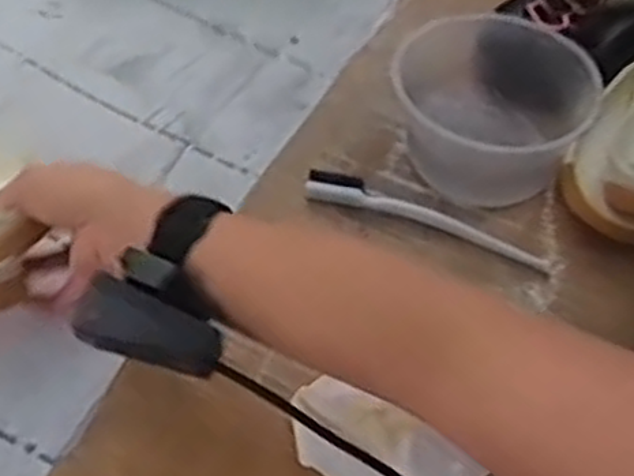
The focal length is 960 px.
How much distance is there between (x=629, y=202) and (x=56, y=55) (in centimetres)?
46.3

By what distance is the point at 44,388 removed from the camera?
1.911 ft

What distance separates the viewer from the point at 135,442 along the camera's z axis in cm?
53.2

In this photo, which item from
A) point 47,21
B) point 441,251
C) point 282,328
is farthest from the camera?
point 47,21

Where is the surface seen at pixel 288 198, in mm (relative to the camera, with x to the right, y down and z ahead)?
(-19, -27, 655)

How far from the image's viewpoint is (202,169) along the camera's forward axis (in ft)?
2.36

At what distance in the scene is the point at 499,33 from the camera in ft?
2.17

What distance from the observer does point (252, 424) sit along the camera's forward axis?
53.3 cm

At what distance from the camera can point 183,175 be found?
72.0 centimetres

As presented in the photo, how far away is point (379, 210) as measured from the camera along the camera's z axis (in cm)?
64.3

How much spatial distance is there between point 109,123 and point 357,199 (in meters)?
0.22

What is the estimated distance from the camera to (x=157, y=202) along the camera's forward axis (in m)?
0.50

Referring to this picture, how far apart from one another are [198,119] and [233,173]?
0.06m

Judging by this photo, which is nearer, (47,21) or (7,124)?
(7,124)

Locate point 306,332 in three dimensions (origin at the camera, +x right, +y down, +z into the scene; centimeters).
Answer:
(-0.5, 4.4, 45.5)

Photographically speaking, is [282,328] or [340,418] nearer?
[282,328]

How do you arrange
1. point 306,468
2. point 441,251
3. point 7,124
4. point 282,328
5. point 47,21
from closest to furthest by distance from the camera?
point 282,328
point 306,468
point 441,251
point 7,124
point 47,21

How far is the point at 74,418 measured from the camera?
569 millimetres

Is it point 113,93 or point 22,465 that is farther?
point 113,93

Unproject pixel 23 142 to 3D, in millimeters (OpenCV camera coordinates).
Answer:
(-220, -72, 730)

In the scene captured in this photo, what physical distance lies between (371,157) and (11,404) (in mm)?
285

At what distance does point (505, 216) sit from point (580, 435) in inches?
10.58

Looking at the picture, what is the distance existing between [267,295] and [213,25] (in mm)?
427
